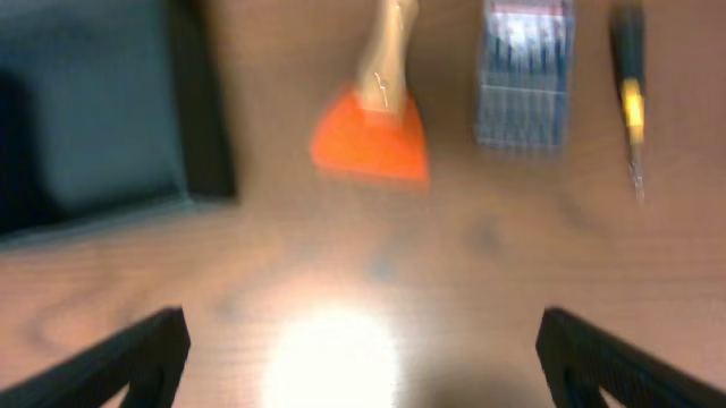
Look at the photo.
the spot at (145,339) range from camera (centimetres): 7.8
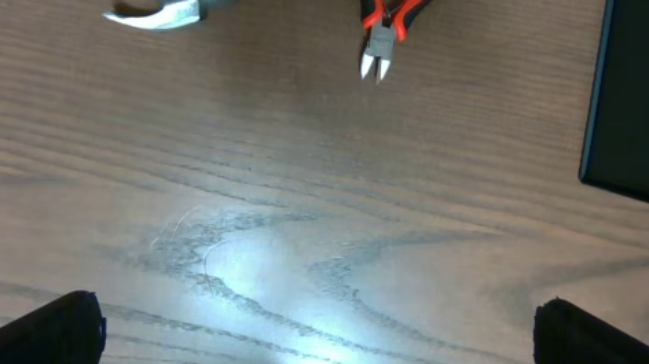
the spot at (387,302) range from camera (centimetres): 26.6
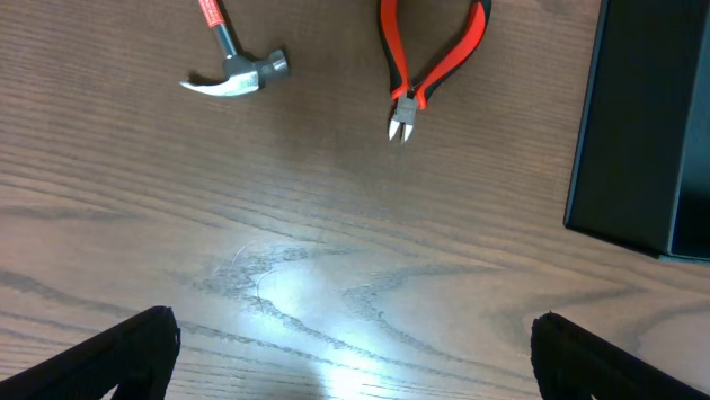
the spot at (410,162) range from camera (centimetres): 25.0
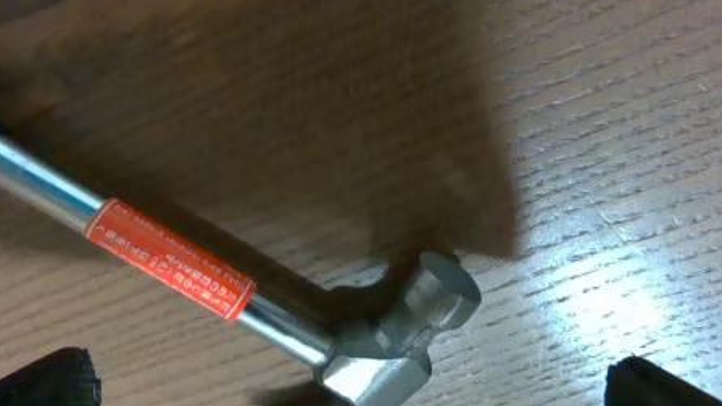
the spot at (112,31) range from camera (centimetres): 10.2
